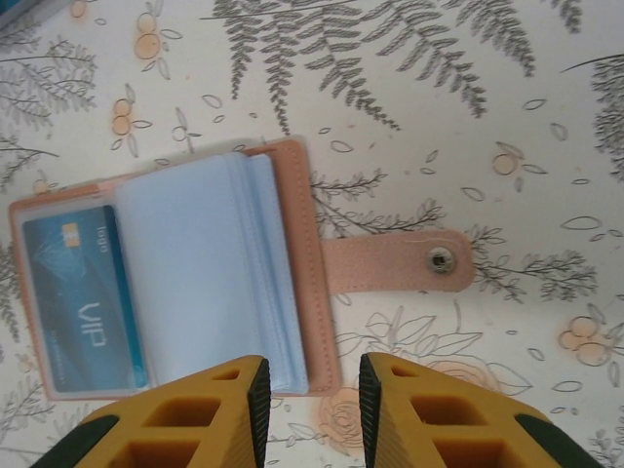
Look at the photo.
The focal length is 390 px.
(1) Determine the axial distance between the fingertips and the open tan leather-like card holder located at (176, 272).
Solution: 0.071 metres
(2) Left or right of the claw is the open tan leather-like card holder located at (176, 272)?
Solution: left
